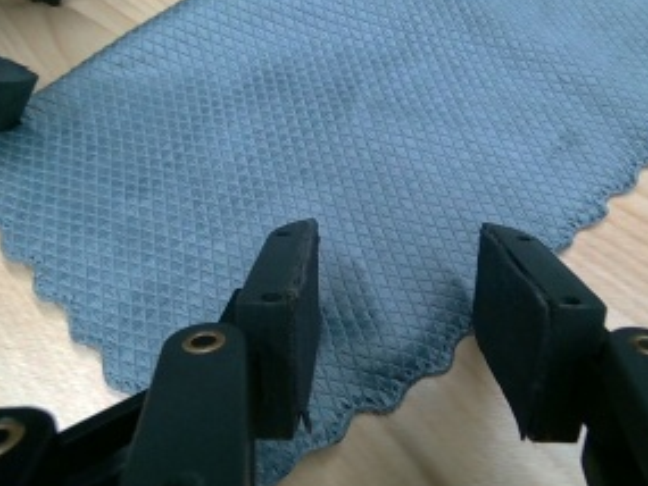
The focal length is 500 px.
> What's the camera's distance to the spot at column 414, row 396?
I'd say 0.102 m.
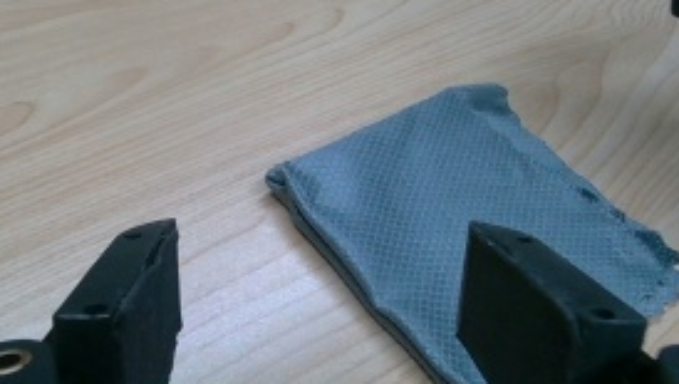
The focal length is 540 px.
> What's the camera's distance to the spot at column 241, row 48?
I'd say 0.259 m.
